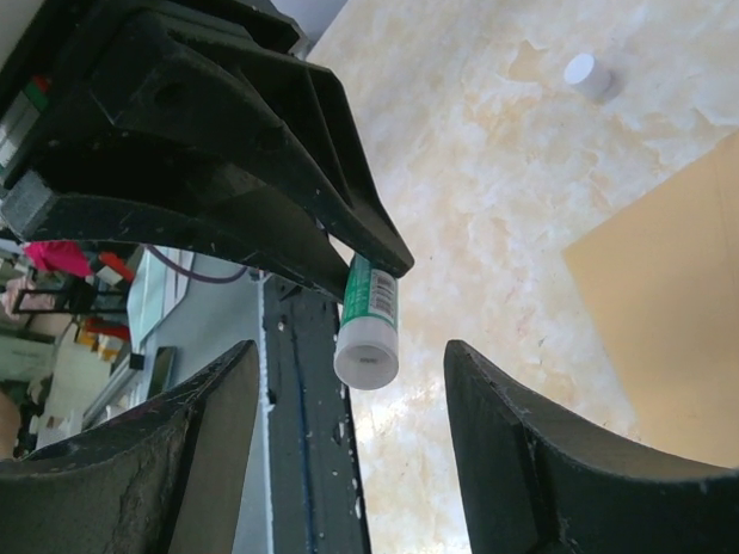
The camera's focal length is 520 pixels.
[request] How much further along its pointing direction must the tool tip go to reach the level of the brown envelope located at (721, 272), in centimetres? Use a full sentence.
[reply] Looking down the gripper's axis, the fingertips are behind the brown envelope located at (721, 272) by 7.3cm.
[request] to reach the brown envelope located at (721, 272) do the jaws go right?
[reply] Yes.
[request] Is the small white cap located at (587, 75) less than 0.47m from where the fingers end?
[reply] Yes.
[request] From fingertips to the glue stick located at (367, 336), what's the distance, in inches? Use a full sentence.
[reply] Right now, the glue stick located at (367, 336) is 0.3in from the gripper tips.
